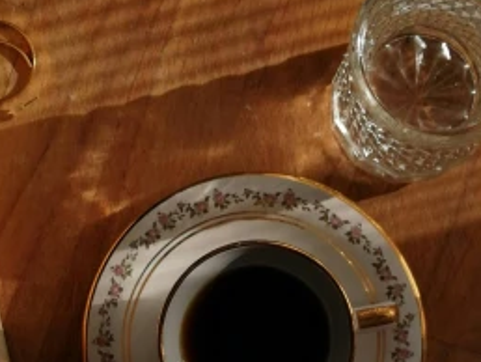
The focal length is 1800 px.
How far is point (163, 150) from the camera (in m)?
0.75
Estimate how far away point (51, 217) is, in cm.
74.6
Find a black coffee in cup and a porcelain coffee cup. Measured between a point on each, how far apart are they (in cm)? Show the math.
Black coffee in cup: at (256, 338), depth ≈ 72.6 cm
Porcelain coffee cup: at (260, 338), depth ≈ 72.6 cm
Difference in the image plane ≈ 0.2 cm
Depth difference = 72.6 - 72.6 = 0.0 cm
Straight-line distance = sqrt(difference in the image plane^2 + depth difference^2) = sqrt(0.2^2 + 0.0^2) = 0.2 cm
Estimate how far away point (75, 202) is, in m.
0.75
